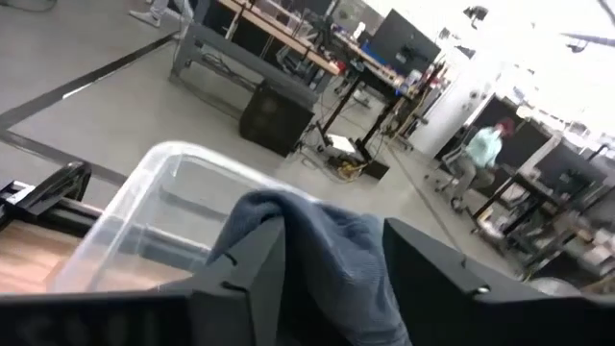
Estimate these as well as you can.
Q: distance between point [55, 158] and point [159, 59] (meters)? Round it. Answer in JSON.
Answer: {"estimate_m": 1.8}
Work out how far point [159, 59] is from the camera's viewpoint. I need it in meters. Round it. Answer in JSON.
Answer: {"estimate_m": 2.9}
Report the depth value at point [55, 158]. I need it in meters. Round it. Answer in JSON.
Answer: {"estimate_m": 1.4}
